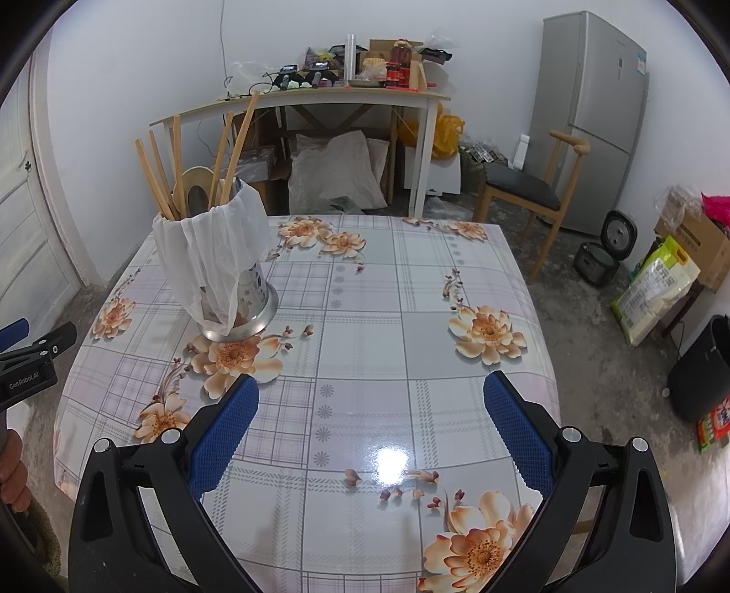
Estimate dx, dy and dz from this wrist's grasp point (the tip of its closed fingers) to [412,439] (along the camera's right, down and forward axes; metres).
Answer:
(0.036, 0.095, 0.109)

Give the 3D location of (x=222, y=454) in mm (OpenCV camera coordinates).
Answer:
(-48, 49, 70)

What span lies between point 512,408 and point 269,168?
1.32 meters

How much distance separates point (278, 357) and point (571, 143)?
1.34m

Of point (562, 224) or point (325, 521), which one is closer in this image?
point (325, 521)

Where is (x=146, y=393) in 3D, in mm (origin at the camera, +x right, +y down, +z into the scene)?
(-271, 112, 239)

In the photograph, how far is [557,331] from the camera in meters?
0.97

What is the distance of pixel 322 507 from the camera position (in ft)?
0.61

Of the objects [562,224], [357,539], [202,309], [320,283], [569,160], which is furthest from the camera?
[562,224]

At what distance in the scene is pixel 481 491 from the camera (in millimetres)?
197

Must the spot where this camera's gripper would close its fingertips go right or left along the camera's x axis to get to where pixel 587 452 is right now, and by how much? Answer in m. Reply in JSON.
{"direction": "right", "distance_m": 0.056}

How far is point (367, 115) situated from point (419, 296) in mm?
1671

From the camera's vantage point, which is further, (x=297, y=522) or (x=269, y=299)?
(x=269, y=299)

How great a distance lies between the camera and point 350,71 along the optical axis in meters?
1.02

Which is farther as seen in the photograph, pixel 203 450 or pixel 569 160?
pixel 569 160

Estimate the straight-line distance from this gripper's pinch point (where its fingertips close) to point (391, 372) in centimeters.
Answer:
17.1

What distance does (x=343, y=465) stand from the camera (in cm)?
21.9

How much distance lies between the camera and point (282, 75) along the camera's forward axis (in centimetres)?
100.5

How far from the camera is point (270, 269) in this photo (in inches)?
16.00

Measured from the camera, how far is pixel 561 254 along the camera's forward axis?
1.38 meters

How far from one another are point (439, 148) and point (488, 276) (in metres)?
1.42

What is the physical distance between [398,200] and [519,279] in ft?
4.29

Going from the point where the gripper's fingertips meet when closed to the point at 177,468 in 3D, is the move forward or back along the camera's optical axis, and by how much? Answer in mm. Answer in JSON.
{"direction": "back", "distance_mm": 80}

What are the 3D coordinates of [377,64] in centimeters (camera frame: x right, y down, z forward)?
(2.6, -133.7, 117.5)

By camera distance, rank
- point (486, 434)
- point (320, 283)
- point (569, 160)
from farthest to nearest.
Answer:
point (569, 160) → point (320, 283) → point (486, 434)

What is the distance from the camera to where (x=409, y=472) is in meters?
0.21

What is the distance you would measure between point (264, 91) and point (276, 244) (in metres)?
1.17
